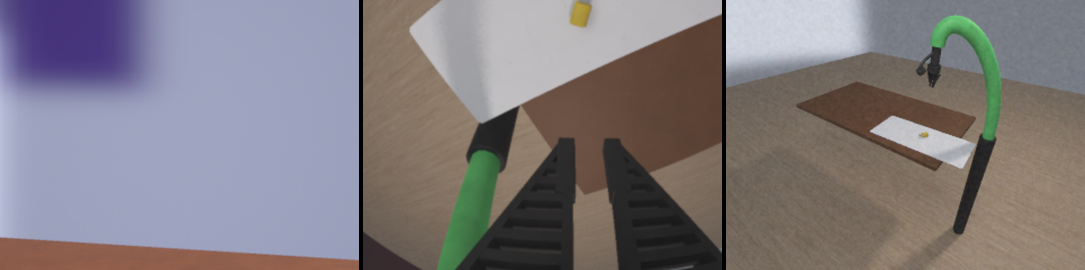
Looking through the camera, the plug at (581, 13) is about 313 mm away.
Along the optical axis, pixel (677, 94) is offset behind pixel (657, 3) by 102 mm.
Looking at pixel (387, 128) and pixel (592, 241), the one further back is pixel (592, 241).
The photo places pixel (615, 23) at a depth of 339 mm.
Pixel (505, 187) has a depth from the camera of 2047 mm.
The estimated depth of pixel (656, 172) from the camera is 1861 mm.
